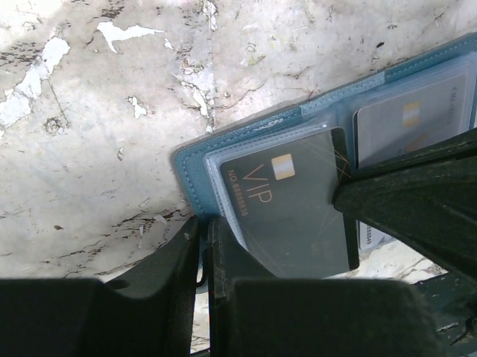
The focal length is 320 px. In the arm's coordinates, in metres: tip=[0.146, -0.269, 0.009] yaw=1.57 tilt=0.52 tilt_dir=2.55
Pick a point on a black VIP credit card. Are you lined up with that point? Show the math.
Black VIP credit card: at (282, 178)
Going straight down, the gripper lands at: (203, 219)
Error right in the picture ≈ 0.034 m
Error up in the picture ≈ 0.021 m
Picture right, in the arm's axes = (cos(yaw), sin(yaw)) = (cos(1.57), sin(1.57)) = (0.001, 1.000)
Picture up, in the arm's axes = (-sin(yaw), cos(yaw)) = (-1.000, 0.001)
Move = error right · picture right + error up · picture up = 0.034 · (0.001, 1.000) + 0.021 · (-1.000, 0.001) = (-0.021, 0.034) m
Target = tip + move = (0.146, -0.269) + (-0.021, 0.034) = (0.125, -0.235) m
Length of the move = √((-0.021)² + 0.034²) = 0.040 m
Lined up (within 0.02 m)? 0.040 ≥ 0.02, so no
